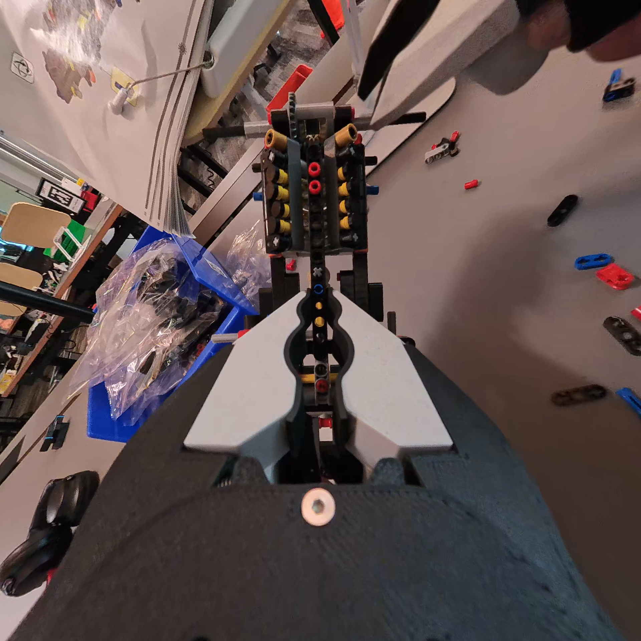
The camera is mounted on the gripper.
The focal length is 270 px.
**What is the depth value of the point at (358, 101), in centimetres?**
Approx. 38.1 cm

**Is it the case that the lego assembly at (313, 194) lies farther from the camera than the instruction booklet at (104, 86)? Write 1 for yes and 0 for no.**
0

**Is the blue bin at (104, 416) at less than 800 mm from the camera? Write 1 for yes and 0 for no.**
1

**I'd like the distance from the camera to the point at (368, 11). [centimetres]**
Approx. 47.2 cm

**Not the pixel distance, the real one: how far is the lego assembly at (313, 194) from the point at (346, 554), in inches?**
Approx. 5.1 in

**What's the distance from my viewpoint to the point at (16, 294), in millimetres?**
Approx. 746 mm

